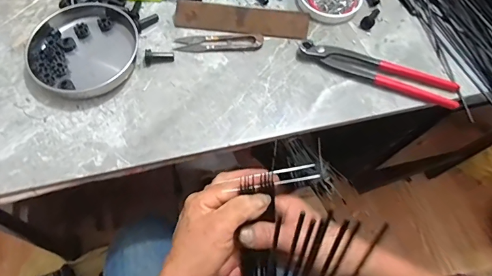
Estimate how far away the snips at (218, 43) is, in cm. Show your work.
Edges: (175, 44), (263, 41)
True size parallel to the image plane: about 11.7 cm
Size in pixels = sqrt((263 - 175)^2 + (44 - 41)^2) = 88 px
Focal length: about 370 px
Distance = focal length * true size / size in pixels = 370 * 11.7 / 88 = 49.2 cm
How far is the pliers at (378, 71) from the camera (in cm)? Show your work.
Edges: (298, 50), (460, 102)
True size parallel to the image plane: about 21.4 cm
Size in pixels = sqrt((460 - 298)^2 + (102 - 50)^2) = 170 px
Distance = focal length * true size / size in pixels = 370 * 21.4 / 170 = 46.6 cm
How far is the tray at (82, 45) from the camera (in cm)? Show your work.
Edges: (25, 51), (137, 50)
True size parallel to the image plane: about 14.5 cm
Size in pixels = sqrt((137 - 25)^2 + (51 - 50)^2) = 112 px
Distance = focal length * true size / size in pixels = 370 * 14.5 / 112 = 47.9 cm
